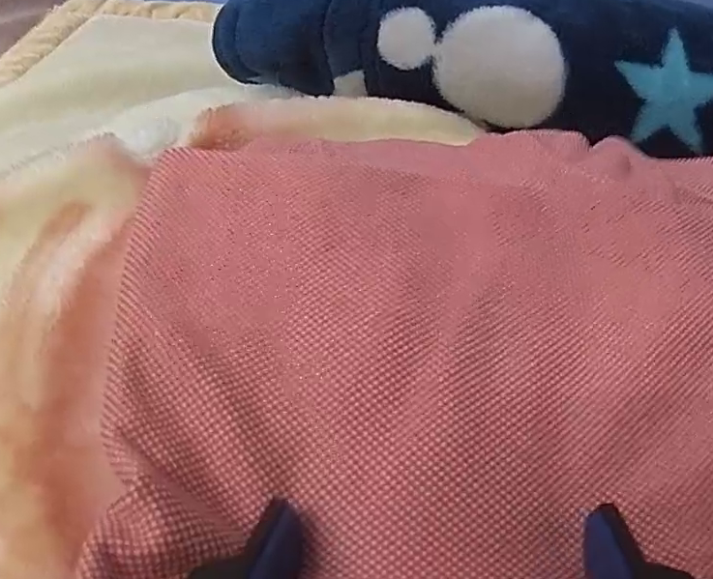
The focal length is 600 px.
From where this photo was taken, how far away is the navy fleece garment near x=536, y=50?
242mm

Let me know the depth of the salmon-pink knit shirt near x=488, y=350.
141mm

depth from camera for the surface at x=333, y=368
134mm

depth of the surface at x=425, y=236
172mm

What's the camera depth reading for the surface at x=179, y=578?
97mm

